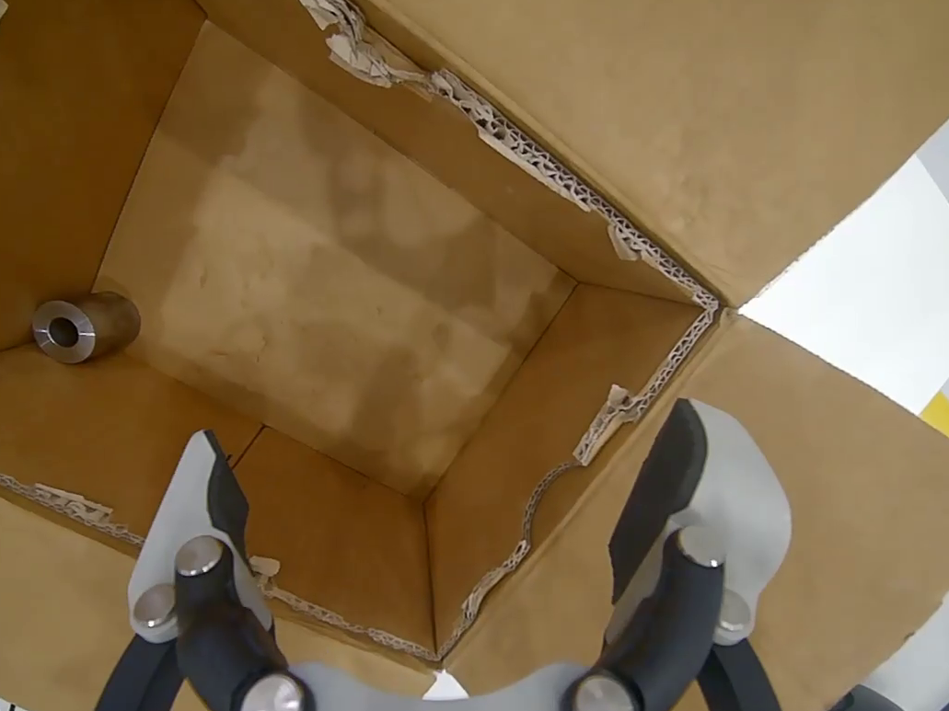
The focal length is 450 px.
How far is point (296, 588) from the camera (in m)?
0.24
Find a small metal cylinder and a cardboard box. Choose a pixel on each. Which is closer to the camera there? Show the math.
Small metal cylinder: at (81, 330), depth ≈ 26.3 cm
Cardboard box: at (433, 192), depth ≈ 30.3 cm
Comparison: 26.3 < 30.3
Closer: small metal cylinder
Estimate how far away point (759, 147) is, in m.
0.15
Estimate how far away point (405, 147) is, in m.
0.27
